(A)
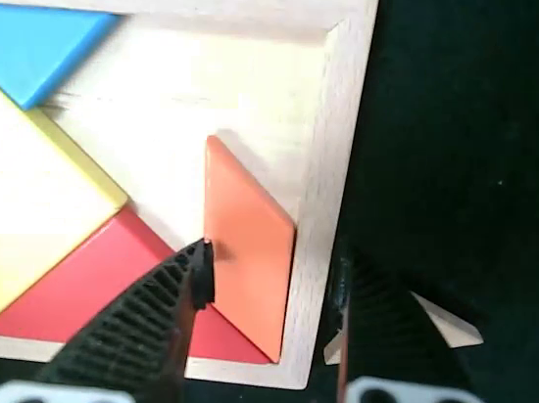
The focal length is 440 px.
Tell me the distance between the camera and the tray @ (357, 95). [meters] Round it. ~0.11 m
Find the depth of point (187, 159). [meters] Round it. ~0.12 m
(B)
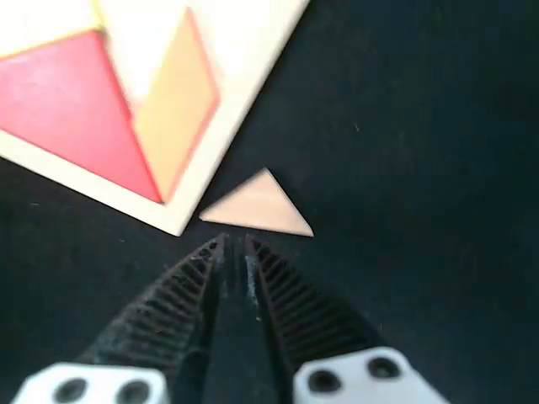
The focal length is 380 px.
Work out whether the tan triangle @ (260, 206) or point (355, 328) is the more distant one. the tan triangle @ (260, 206)
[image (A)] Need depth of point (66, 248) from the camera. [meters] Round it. ~0.14 m
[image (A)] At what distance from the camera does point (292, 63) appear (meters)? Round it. ~0.11 m
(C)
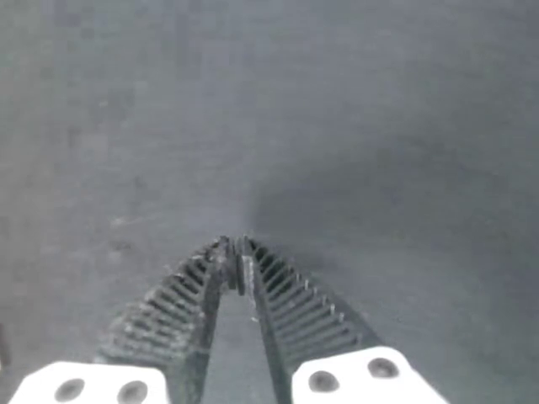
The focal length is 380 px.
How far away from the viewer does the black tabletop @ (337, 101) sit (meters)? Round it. ~0.13 m
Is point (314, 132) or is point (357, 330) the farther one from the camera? point (314, 132)
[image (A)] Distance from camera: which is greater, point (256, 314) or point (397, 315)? point (256, 314)
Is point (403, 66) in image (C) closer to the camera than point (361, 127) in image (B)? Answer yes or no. yes
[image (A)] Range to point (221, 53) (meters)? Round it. ~0.11 m
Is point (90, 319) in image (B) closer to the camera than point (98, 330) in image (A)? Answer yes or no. no
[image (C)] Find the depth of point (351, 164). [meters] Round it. ~0.14 m
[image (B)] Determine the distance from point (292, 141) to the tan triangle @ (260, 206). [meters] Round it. ~0.03 m
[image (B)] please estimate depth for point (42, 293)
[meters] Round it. ~0.17 m
